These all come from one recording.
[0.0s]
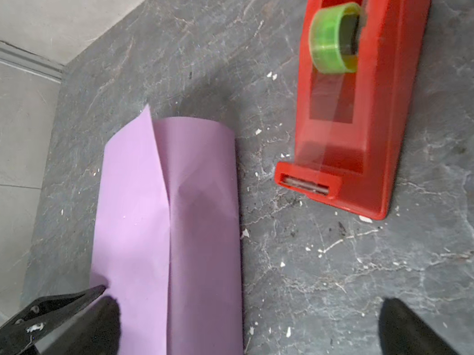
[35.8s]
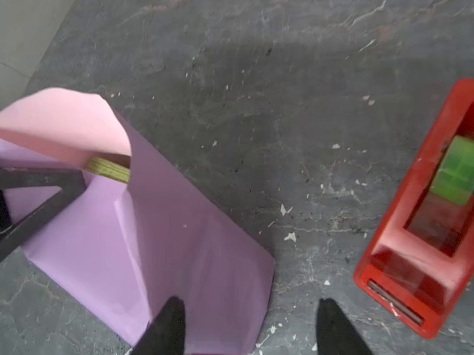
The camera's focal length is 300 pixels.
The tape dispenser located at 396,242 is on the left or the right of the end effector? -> Right
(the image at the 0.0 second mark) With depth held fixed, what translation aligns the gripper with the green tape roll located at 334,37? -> 4.9 cm right, then 5.8 cm up
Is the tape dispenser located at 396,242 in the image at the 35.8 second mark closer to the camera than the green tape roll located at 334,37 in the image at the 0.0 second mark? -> No
